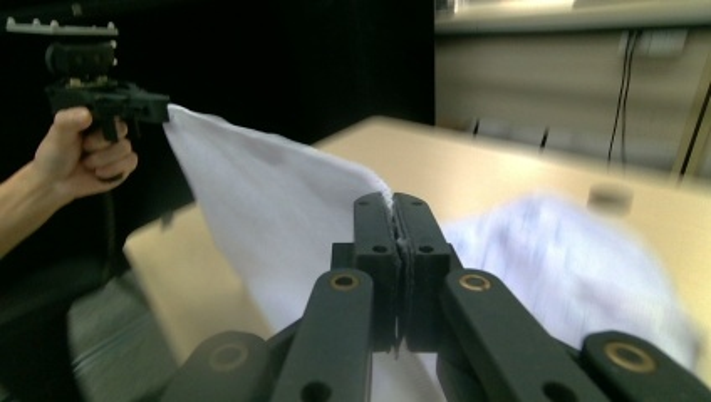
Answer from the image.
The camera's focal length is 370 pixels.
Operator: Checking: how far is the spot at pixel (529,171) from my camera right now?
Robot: 57.8 centimeters
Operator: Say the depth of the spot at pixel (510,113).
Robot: 170.8 centimeters
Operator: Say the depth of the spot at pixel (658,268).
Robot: 37.6 centimeters
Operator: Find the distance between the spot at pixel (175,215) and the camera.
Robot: 67.4 centimeters
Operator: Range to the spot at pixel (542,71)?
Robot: 151.5 centimeters
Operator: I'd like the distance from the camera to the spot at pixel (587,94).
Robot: 144.1 centimeters
